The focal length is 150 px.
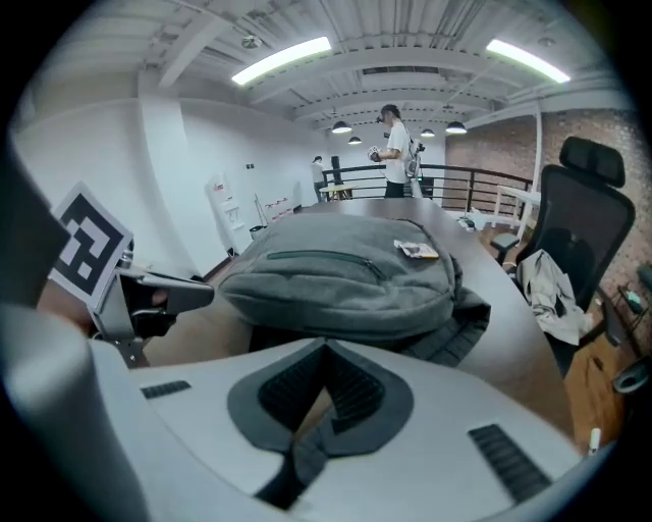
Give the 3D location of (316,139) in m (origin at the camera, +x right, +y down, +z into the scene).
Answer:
(-0.324, -4.149, 4.462)

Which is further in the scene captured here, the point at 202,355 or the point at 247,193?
the point at 247,193

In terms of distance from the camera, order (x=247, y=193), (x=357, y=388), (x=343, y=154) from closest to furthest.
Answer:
(x=357, y=388)
(x=247, y=193)
(x=343, y=154)

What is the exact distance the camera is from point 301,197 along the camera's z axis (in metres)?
4.035

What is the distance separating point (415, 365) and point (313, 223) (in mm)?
275

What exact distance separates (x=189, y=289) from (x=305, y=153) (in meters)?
5.016

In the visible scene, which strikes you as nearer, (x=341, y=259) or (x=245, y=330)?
(x=341, y=259)

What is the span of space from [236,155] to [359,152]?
377.4cm

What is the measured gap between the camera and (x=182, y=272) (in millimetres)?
1650

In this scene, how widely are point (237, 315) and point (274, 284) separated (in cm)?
15.4

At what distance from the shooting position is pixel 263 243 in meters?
0.306

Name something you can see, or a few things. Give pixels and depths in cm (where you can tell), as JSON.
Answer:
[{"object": "zipper", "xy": [316, 254], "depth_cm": 22.6}, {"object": "small tag", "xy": [415, 249], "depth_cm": 24.9}, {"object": "dark strap", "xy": [464, 326]}]

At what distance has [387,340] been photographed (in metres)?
0.180

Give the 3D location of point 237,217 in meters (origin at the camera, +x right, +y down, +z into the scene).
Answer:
(-1.340, -0.647, 2.111)

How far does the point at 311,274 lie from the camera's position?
0.684 ft

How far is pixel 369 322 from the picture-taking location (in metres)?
0.172

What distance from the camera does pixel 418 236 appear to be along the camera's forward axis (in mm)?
290

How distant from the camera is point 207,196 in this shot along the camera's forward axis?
5.802ft
